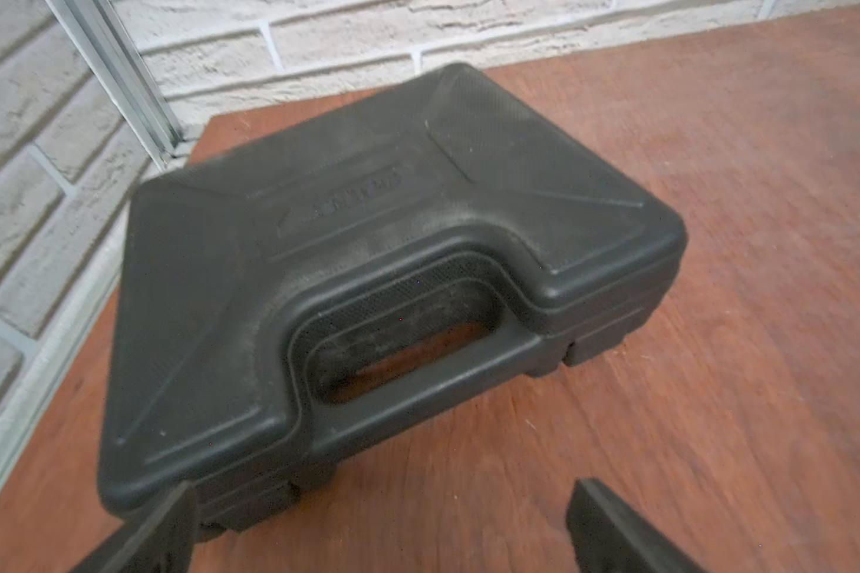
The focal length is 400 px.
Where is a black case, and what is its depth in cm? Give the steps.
Location: (380, 249)
Edges: (106, 398), (599, 157)
Apparent size = sqrt((599 - 106)^2 + (398 - 157)^2) = 549 px
True size: about 23.0 cm
Distance = focal length * true size / apparent size = 400 * 23.0 / 549 = 16.8 cm
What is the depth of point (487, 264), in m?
0.169
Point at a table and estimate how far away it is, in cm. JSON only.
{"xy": [748, 334], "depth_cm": 18.9}
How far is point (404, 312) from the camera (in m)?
0.177
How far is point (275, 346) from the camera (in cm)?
15.2
